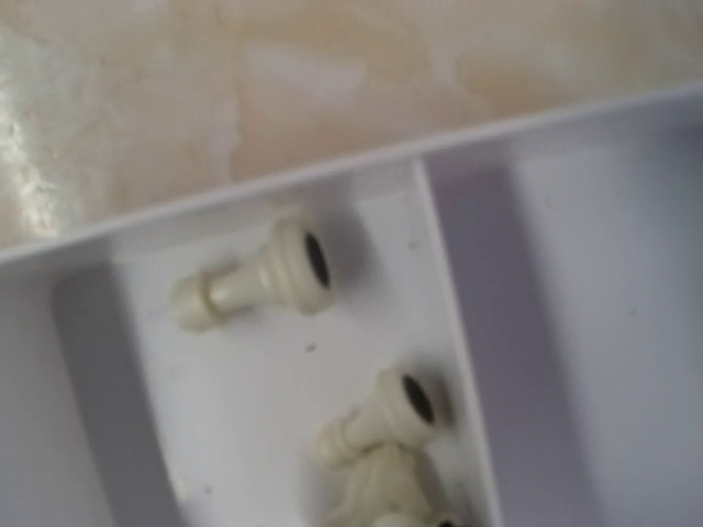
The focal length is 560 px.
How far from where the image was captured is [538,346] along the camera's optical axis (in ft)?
0.346

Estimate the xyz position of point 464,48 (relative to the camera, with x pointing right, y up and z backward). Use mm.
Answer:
(23, 42, -104)

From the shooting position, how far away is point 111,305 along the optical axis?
10.9 cm

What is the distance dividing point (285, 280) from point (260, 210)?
0.047ft

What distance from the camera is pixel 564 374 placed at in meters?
0.105

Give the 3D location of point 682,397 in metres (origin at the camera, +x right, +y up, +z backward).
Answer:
(0.070, -0.028, -0.104)

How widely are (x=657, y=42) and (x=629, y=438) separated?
0.268ft

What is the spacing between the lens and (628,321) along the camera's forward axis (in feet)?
0.341

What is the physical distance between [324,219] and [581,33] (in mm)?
64

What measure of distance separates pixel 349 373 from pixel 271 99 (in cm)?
5.5

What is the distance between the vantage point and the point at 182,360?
0.355 feet

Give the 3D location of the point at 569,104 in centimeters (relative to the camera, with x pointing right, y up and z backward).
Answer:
(4.4, 3.1, -10.3)

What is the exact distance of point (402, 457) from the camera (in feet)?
0.329

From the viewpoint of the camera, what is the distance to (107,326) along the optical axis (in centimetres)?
10.9

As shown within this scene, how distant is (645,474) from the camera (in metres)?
0.105

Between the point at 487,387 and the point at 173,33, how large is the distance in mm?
95

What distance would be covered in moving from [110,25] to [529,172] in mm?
91

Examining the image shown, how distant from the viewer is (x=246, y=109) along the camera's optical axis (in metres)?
0.106
